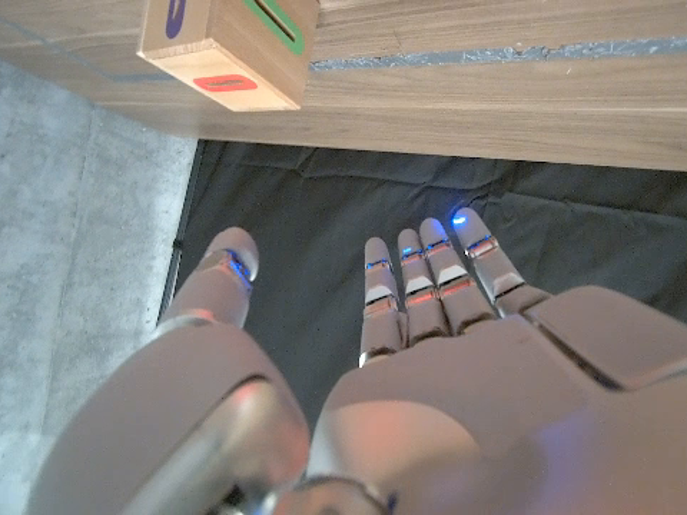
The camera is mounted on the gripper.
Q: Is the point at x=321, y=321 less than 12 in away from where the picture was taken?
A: no
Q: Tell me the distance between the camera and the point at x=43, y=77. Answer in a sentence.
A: The camera is 27.4 in from the point at x=43, y=77.
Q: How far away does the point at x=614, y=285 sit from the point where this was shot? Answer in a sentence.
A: The camera is 17.9 in from the point at x=614, y=285.
